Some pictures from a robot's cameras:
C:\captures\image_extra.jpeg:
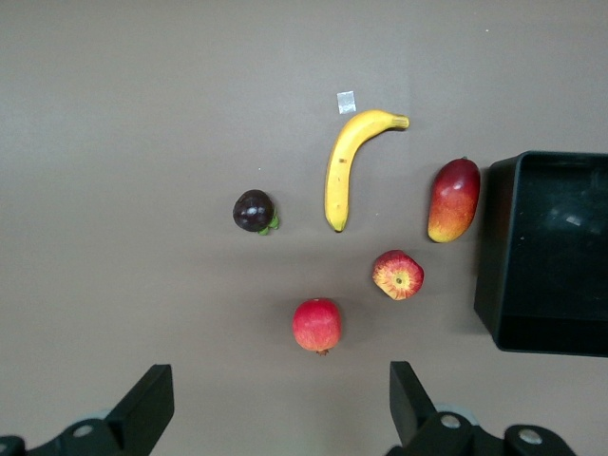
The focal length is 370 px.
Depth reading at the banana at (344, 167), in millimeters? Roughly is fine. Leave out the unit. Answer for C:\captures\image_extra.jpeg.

522

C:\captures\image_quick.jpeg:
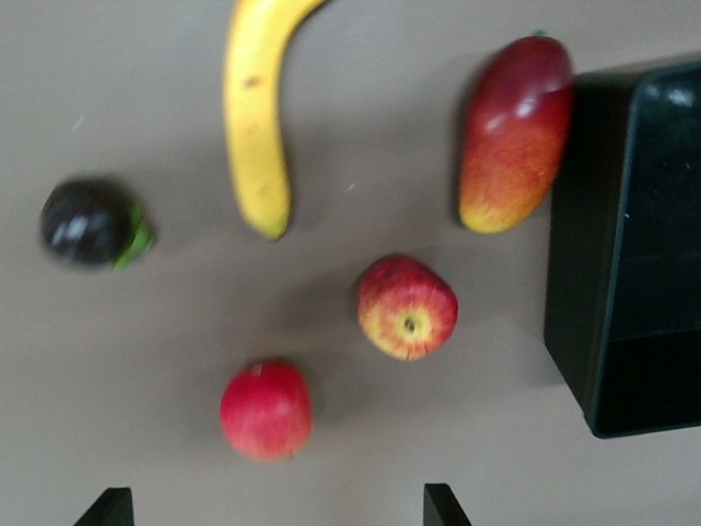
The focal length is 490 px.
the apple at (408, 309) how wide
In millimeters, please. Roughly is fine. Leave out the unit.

77

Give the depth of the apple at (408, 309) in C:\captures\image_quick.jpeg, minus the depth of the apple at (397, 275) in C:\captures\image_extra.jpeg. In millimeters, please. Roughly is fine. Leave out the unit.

-178

